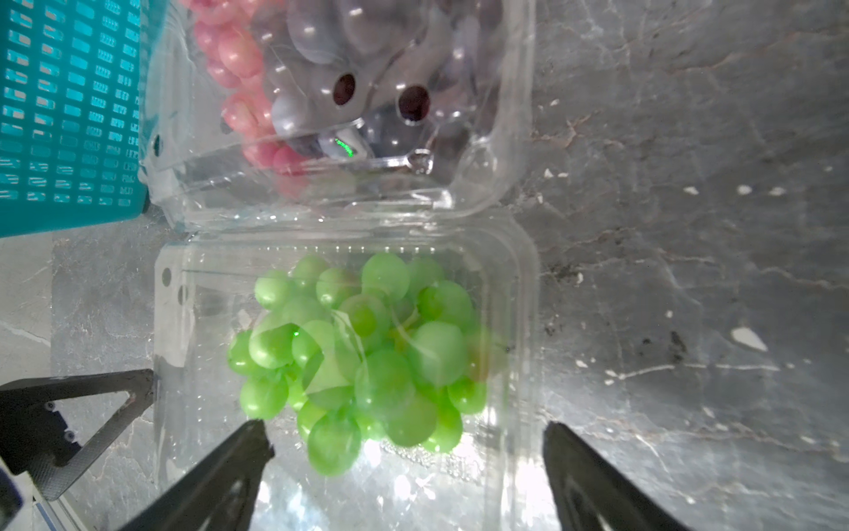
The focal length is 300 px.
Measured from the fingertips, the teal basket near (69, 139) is 31.1 cm away.
